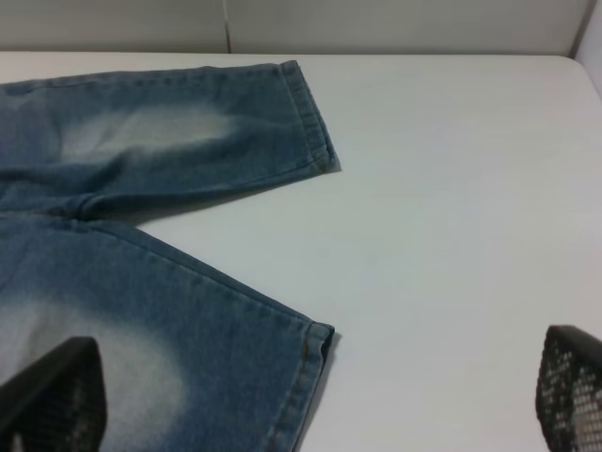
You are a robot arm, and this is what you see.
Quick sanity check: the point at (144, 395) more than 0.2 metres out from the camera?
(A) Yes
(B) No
A
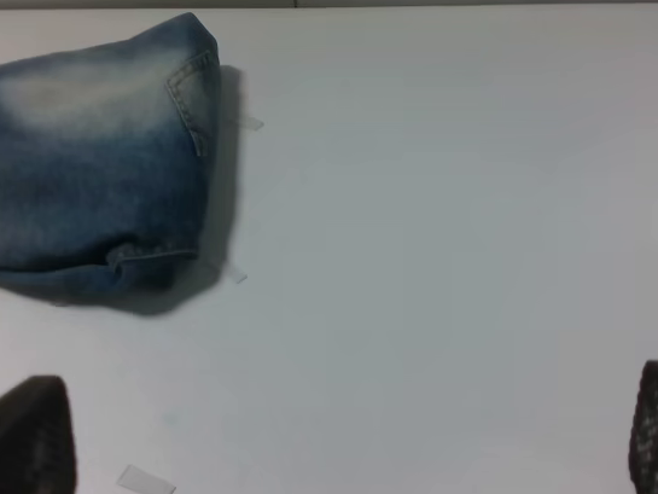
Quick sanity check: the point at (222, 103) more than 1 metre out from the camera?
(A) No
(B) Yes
A
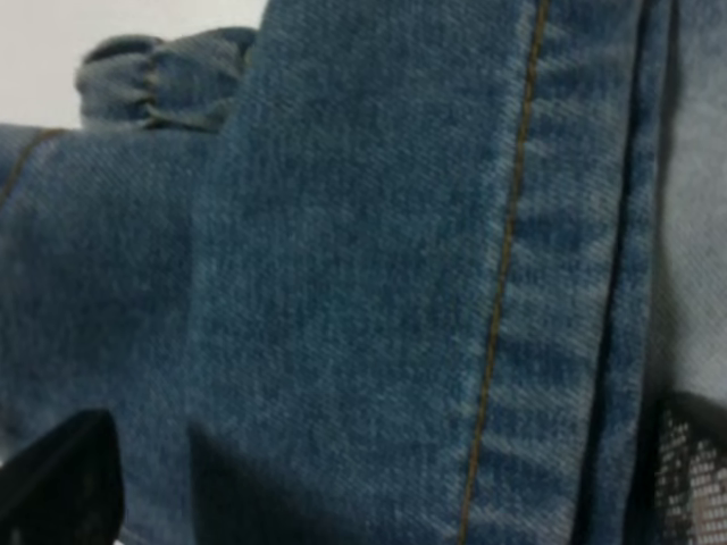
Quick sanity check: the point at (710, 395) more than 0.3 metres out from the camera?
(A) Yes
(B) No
B
